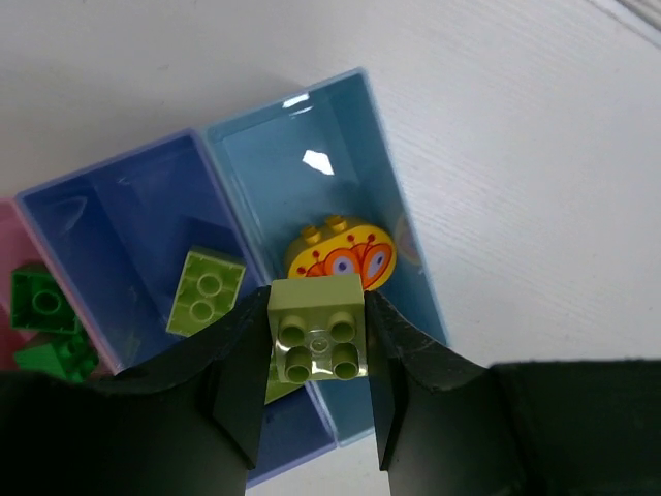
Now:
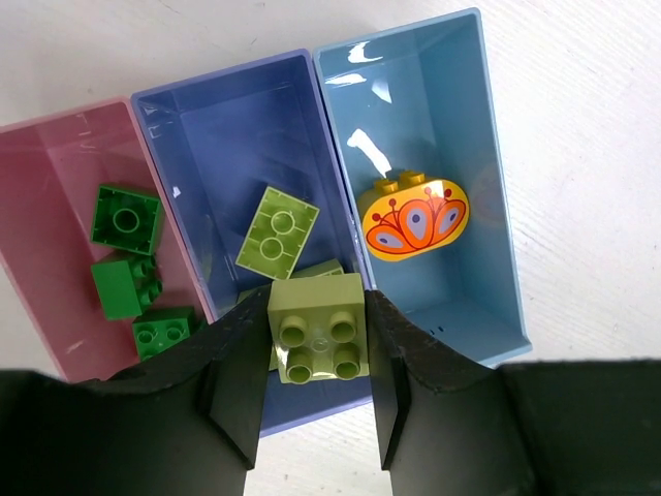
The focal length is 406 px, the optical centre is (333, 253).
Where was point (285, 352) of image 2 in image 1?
moved
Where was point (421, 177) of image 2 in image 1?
[344, 224]
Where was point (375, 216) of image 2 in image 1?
[300, 269]
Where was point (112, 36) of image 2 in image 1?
[13, 117]
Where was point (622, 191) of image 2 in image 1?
[553, 208]
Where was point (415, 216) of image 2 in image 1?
[341, 264]
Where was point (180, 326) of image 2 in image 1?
hidden
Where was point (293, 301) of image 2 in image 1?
moved
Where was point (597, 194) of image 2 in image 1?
[529, 214]
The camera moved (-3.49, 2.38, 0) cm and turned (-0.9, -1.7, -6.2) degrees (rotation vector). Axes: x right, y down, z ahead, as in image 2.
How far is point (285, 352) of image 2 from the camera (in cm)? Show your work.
Match in image 1: it moved, so can't triangulate
Depth ≈ 14.1 cm
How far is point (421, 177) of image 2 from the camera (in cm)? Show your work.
Match in image 1: (344, 224)
Lens distortion: small
Corrected for the turn = (344, 224) rotated by (0.9, 1.7, 6.2) degrees = (359, 220)
Disparity in x = 359 - 421 = -62 px
Pixels from centre = 359 - 333 = 26 px
Depth = (focal length · move right - pixels from centre · move ahead) / disparity = (406 · (-3.49) - 26 · 0) / (-62) = (-1416.94 - 0) / (-62) = -1416.94 / (-62) = 22.9 cm
